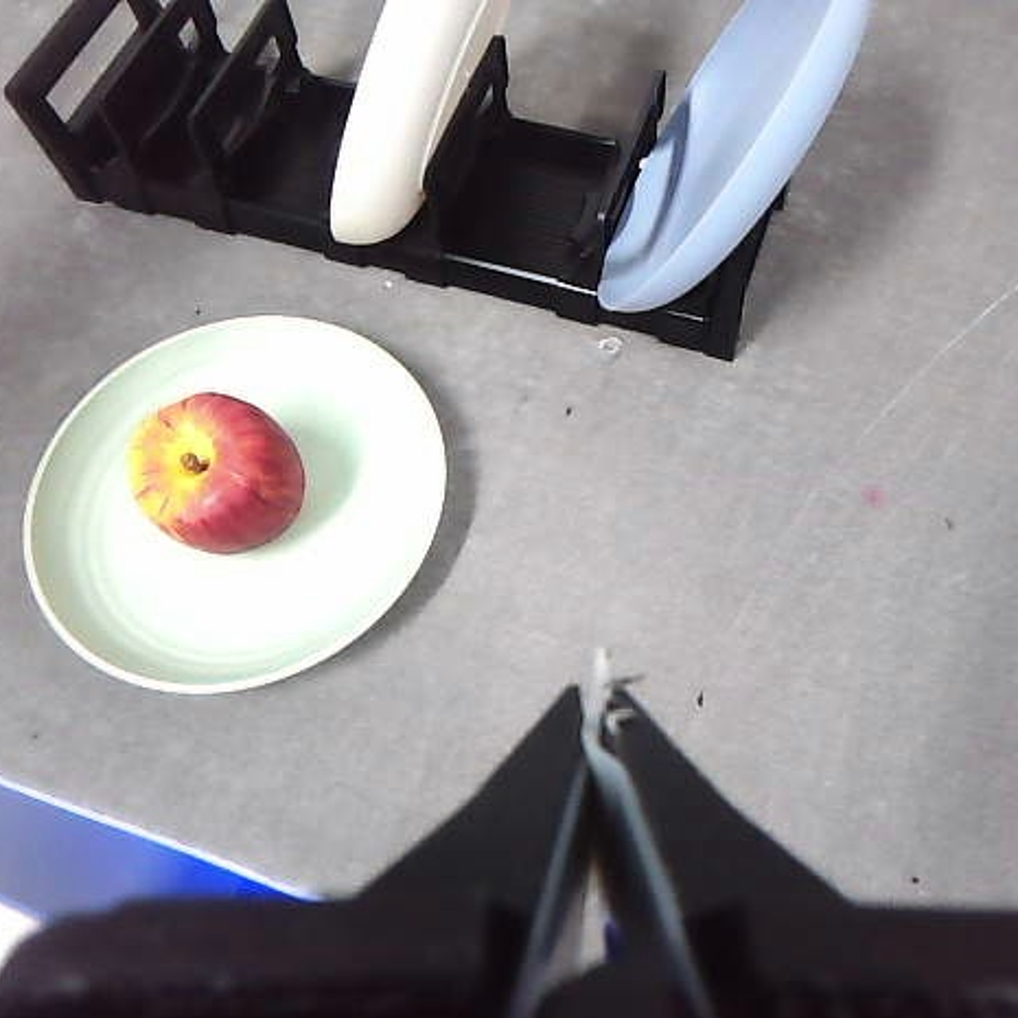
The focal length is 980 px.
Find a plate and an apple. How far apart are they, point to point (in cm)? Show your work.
Plate: pixel (165, 614), depth ~ 46.3 cm
Apple: pixel (217, 476), depth ~ 42.3 cm
Gap across the image ~ 7.4 cm
Depth gap = 46.3 - 42.3 = 4.0 cm
Straight-line distance = sqrt(gap across the image**2 + depth gap**2) = sqrt(7.4**2 + 4.0**2) = 8.4 cm
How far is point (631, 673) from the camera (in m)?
0.450
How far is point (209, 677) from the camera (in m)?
0.443
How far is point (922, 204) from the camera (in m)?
0.554
